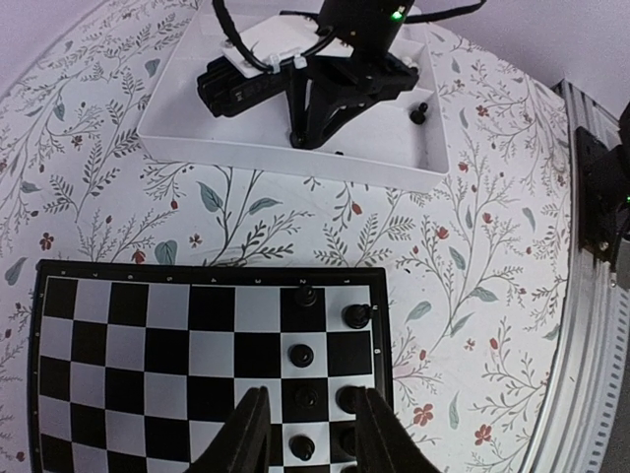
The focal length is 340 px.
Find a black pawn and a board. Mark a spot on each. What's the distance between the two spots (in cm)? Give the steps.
Black pawn: pixel (357, 314), depth ~ 22.4 cm
Board: pixel (148, 354), depth ~ 20.4 cm
Offset in the image plane ~ 14.8 cm
Depth offset = 22.4 - 20.4 = 2.0 cm
Straight-line distance = sqrt(offset in the image plane**2 + depth offset**2) = sqrt(14.8**2 + 2.0**2) = 14.9 cm
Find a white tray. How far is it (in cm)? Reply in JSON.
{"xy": [390, 152], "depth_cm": 30.1}
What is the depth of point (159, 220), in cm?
25.6
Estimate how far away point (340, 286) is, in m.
0.24
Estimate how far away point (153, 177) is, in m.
0.27
